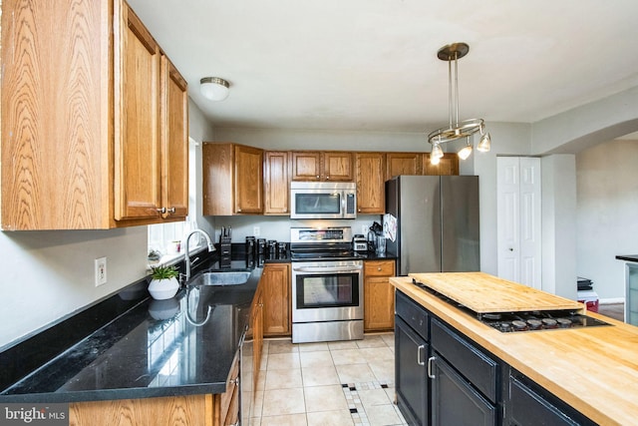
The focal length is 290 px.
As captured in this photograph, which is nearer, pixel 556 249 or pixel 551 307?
pixel 551 307

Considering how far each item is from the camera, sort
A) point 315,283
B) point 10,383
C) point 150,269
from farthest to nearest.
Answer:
point 315,283
point 150,269
point 10,383

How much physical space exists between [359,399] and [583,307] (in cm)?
155

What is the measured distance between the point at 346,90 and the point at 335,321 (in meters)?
2.32

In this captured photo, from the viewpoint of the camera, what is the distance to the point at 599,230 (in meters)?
4.43

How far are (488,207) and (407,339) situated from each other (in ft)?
7.49

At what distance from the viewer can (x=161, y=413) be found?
34.3 inches

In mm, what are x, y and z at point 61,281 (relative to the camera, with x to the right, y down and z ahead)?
(-978, 261, 1087)

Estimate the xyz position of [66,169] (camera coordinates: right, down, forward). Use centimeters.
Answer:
(-76, -13, 86)

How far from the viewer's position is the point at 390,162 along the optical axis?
11.5ft

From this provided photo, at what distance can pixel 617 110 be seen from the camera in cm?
257

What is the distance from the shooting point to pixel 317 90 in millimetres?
2475

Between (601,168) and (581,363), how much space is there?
203 inches

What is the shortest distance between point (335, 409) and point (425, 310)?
3.51 feet

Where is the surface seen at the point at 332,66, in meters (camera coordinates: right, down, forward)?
(0.10, -1.05, 2.06)

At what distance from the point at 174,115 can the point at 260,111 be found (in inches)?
65.8

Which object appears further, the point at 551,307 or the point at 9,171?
the point at 551,307

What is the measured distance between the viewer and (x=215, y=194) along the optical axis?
3.05m

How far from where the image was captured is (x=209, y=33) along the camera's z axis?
1.68 meters

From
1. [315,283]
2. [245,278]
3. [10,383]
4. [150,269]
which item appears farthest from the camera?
[315,283]

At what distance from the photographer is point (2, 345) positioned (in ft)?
2.78

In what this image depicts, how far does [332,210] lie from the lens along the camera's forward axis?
3.38m

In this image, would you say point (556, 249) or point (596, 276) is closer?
point (556, 249)
